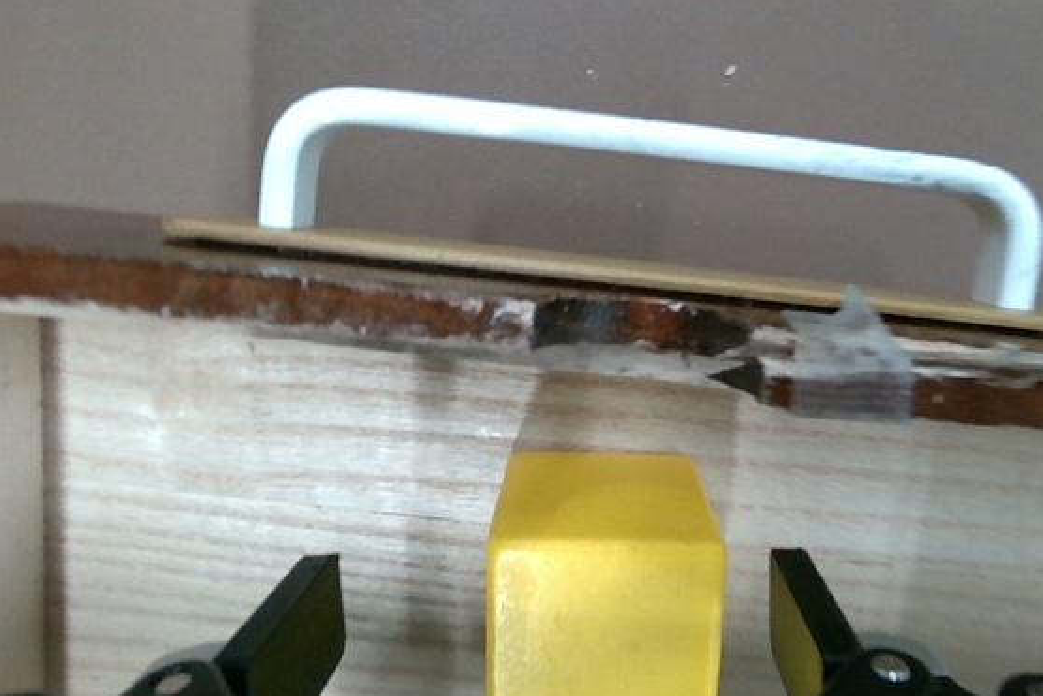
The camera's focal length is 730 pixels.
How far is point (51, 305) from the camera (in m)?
0.117
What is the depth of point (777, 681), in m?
0.211
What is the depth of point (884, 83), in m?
0.286
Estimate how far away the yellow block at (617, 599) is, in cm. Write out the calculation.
Real size ≈ 4.9 cm
Endpoints: (485, 599), (724, 599)
Size in the image = 724 − 485 = 239 px
Depth = focal length × real size ÷ size in the image = 730 × 4.9 ÷ 239 = 15.0 cm
